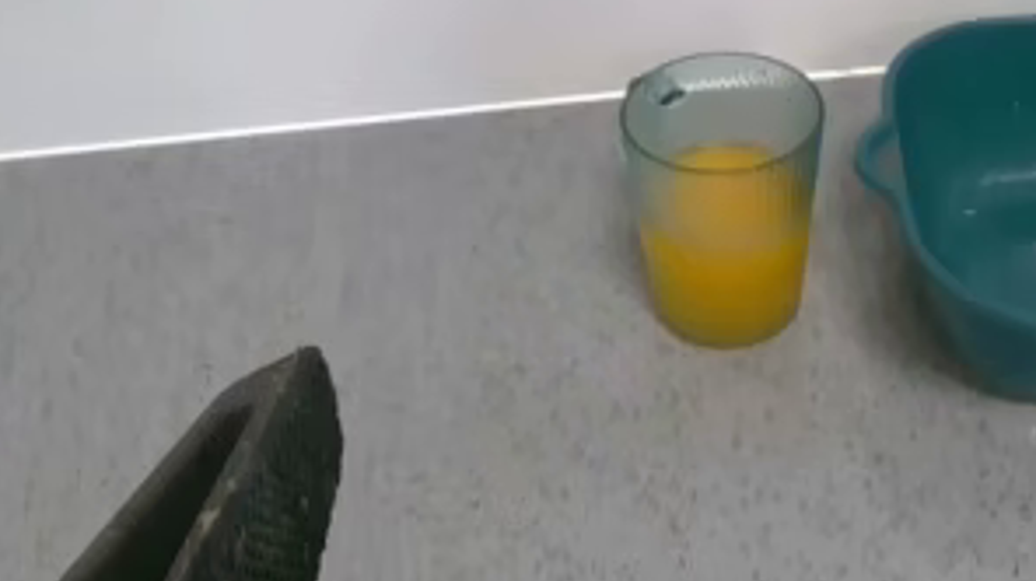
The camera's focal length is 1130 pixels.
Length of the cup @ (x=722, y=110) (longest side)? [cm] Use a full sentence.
Taking its longest dimension, the cup @ (x=722, y=110) measures about 12.7 cm.
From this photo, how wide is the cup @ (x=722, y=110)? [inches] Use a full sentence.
To grasp the cup @ (x=722, y=110), the gripper must open about 2.9 in.
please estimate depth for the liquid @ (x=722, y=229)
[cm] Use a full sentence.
The camera is separated from the liquid @ (x=722, y=229) by 46.3 cm.
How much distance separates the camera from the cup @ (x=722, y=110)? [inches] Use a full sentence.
From the viewpoint of this photo, the cup @ (x=722, y=110) is 19.8 in away.
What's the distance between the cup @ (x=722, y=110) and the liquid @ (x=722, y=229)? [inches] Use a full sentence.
In the real scene, the cup @ (x=722, y=110) and the liquid @ (x=722, y=229) are separated by 2.8 in, point to point.
